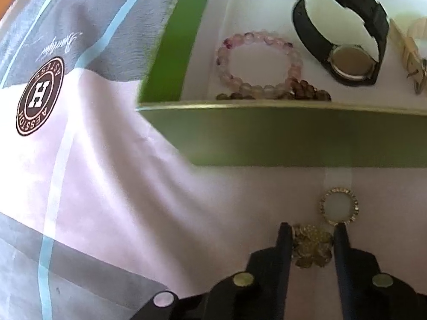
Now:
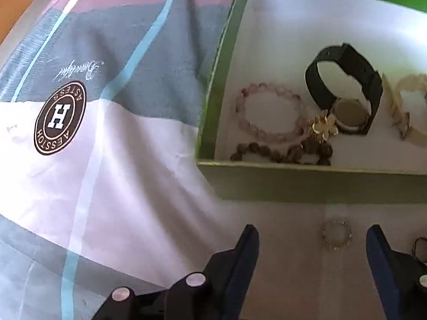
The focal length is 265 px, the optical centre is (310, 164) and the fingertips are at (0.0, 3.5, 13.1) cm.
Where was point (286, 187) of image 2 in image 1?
[269, 139]
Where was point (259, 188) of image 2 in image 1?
[237, 144]
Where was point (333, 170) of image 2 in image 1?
[326, 107]
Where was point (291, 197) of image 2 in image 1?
[276, 158]
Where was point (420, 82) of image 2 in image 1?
out of view
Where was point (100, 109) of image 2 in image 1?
[74, 79]
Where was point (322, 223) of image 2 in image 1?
[319, 193]
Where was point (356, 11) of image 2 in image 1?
out of view
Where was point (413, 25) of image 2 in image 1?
out of view
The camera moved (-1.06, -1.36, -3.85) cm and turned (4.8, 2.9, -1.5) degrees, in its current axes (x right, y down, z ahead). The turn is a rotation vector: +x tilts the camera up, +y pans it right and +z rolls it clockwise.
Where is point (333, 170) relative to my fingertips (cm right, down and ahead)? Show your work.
Same point in image 1: (326, 107)
Lens distortion: small
Without the rotation = (326, 107) rotated by (-4.8, -2.9, 1.5) degrees = (314, 130)
Parallax in y = 130 - 170 = -40 px
Pixels from centre = 130 - 164 = -34 px
Depth = (focal length * move down - pixels from centre * move ahead) / parallax = (265 * (-1.36) - (-34) * (-3.85)) / (-40) = (-360.4 - 130.9) / (-40) = -491.3 / (-40) = 12.3 cm
Right of the camera = (x - centre x) * depth / focal length = (333 - 310) * 12.3 / 265 = 1.1 cm
Down from the camera = (y - centre y) * depth / focal length = (170 - 164) * 12.3 / 265 = 0.3 cm
From the fingertips = (right, down, depth) - fingertips = (1.1, 0.3, 12.3) - (0.0, 3.5, 13.1) = (1.1, -3.2, -0.8) cm
Would the fingertips close on that exact spot? no
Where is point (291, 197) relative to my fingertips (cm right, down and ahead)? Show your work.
Same point in image 1: (276, 158)
Lens distortion: small
Without the rotation = (276, 158) rotated by (-4.8, -2.9, 1.5) degrees = (262, 179)
Parallax in x = 262 - 291 = -29 px
Pixels from centre = 262 - 310 = -48 px
Depth = (focal length * move right - pixels from centre * move ahead) / parallax = (265 * (-1.06) - (-48) * (-3.85)) / (-29) = (-280.9 - 184.8) / (-29) = -465.7 / (-29) = 16.1 cm
Right of the camera = (x - centre x) * depth / focal length = (291 - 310) * 16.1 / 265 = -1.2 cm
Down from the camera = (y - centre y) * depth / focal length = (197 - 164) * 16.1 / 265 = 2.0 cm
From the fingertips = (right, down, depth) - fingertips = (-1.2, 2.0, 16.1) - (0.0, 3.5, 13.1) = (-1.2, -1.5, 3.0) cm
Would the fingertips close on that exact spot? no
